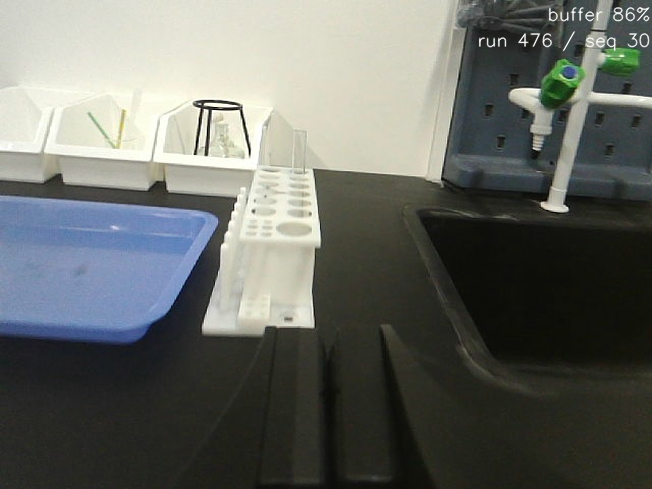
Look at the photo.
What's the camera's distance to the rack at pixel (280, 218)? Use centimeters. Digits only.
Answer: 46
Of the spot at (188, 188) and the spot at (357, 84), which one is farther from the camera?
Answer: spot at (357, 84)
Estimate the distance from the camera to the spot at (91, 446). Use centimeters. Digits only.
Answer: 33
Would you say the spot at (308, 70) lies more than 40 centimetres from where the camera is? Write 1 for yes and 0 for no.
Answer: 1
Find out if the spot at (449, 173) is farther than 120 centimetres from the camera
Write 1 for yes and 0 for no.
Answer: 0
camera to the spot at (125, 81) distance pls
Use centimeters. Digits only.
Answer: 94
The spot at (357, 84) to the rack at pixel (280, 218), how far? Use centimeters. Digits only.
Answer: 56
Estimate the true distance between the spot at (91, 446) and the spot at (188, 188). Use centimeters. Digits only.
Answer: 51
